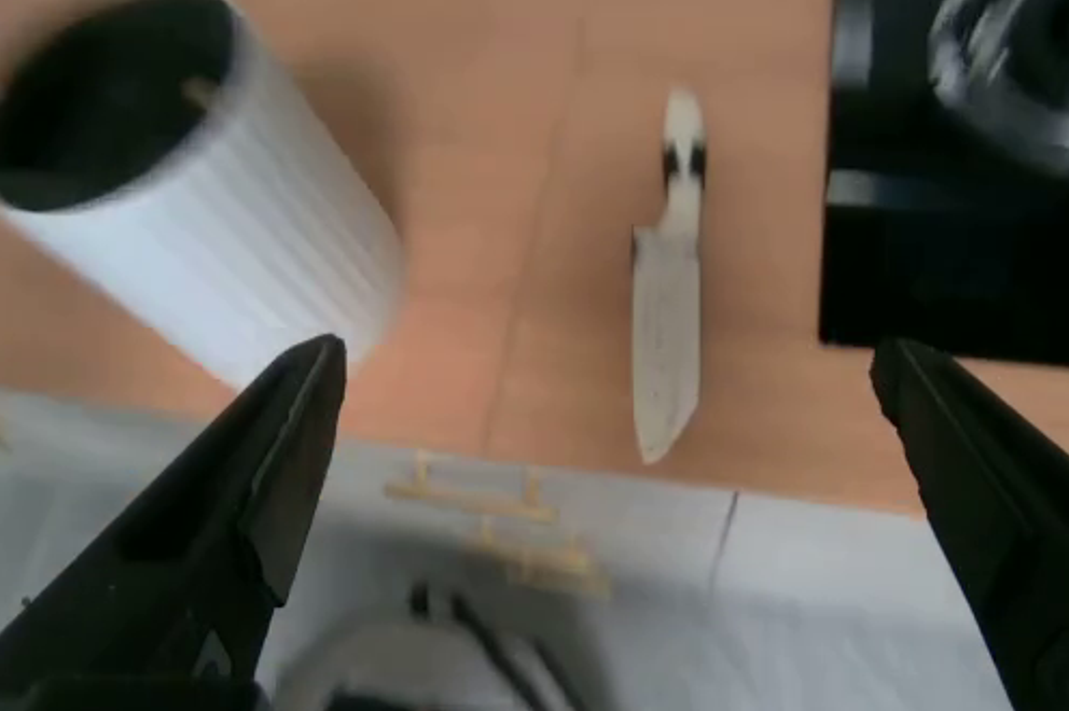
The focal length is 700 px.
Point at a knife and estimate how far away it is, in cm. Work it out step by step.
Position in the image: (662, 242)
Opposite edges: (635, 274), (700, 276)
Size in the image = √((700 - 635)² + (276 - 274)²) = 65 px
Actual size ≈ 4.1 cm
Distance from the camera = focal length · actual size / size in the image = 700 · 4.1 / 65 = 44.2 cm
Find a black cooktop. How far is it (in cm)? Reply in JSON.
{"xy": [1003, 261], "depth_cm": 43.5}
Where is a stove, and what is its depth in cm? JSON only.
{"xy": [1042, 194], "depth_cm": 44.7}
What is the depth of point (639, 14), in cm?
57.0
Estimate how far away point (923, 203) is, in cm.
45.8
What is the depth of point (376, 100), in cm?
57.6
